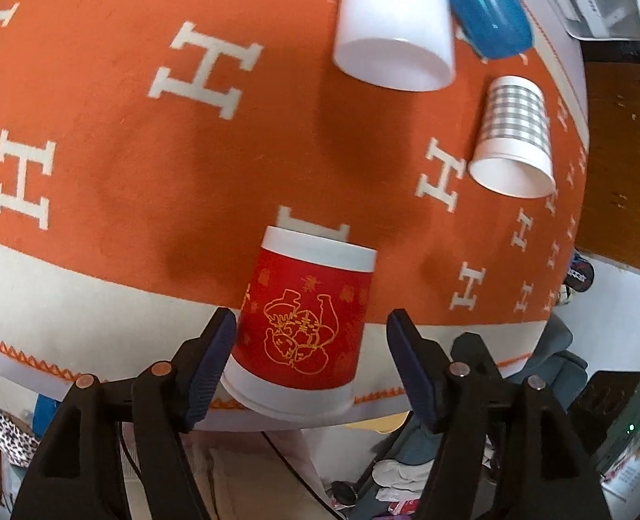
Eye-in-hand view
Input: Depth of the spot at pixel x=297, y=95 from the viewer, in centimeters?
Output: Depth: 13.5 cm.
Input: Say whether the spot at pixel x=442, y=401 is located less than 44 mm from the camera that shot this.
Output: No.
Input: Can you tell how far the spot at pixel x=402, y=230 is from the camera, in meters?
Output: Somewhere near 0.192 m.
